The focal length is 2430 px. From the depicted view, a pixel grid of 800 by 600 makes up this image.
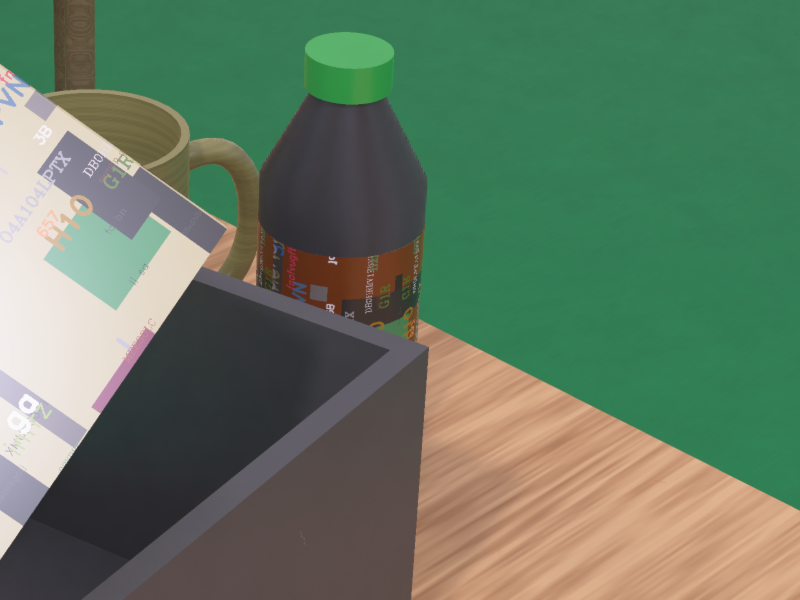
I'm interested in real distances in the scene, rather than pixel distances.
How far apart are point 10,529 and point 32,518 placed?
0.239m

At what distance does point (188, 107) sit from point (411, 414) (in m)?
2.206

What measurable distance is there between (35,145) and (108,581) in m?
0.112

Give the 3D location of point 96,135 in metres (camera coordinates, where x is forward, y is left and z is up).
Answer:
(0.626, 0.078, 0.042)

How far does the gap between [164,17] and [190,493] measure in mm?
2390

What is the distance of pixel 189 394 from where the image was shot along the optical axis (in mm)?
772

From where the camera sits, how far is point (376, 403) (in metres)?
0.703

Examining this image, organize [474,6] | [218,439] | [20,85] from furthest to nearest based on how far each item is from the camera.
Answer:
[474,6] > [218,439] > [20,85]

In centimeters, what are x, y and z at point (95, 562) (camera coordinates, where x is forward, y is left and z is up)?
(81.7, 10.2, -8.8)

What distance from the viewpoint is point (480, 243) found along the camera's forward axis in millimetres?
2646

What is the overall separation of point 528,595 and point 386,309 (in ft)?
0.359

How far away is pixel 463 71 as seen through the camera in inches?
119.51

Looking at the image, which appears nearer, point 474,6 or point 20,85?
point 20,85

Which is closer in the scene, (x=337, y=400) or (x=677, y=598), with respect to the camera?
(x=337, y=400)

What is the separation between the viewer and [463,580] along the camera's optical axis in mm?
825

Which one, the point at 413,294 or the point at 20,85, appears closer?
the point at 20,85

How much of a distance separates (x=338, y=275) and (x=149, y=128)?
0.115 m

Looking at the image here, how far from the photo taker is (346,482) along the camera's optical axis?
702 millimetres

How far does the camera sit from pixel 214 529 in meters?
0.640

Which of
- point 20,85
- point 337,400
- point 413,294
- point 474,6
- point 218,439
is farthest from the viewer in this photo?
point 474,6

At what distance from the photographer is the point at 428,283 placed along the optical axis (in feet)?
8.408

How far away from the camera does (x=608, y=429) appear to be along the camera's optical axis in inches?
35.91

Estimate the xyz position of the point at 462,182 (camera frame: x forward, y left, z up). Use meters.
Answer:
(2.771, -0.071, 0.134)
